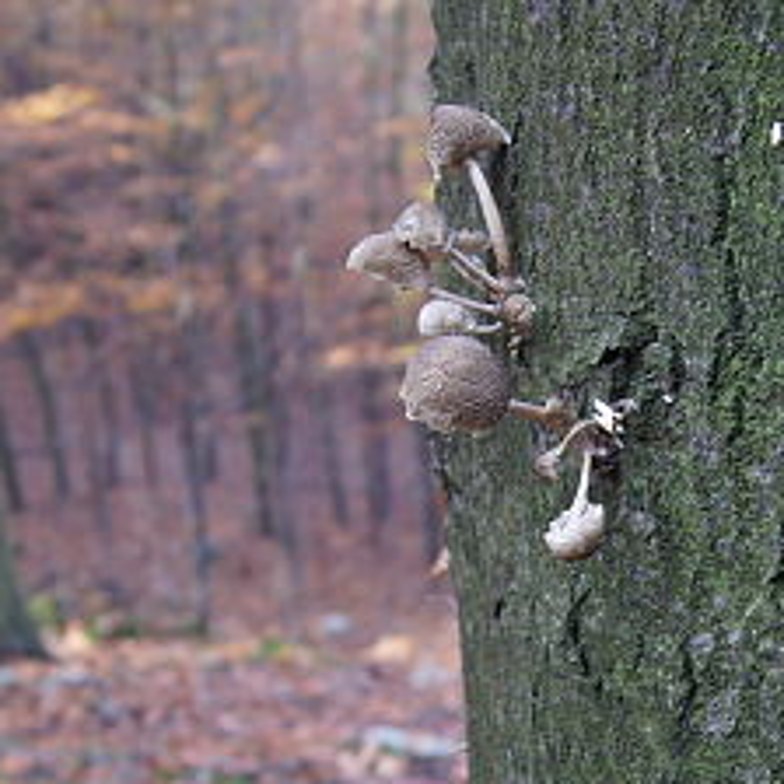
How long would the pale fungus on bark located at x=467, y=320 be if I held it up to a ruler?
About 15.7 centimetres.
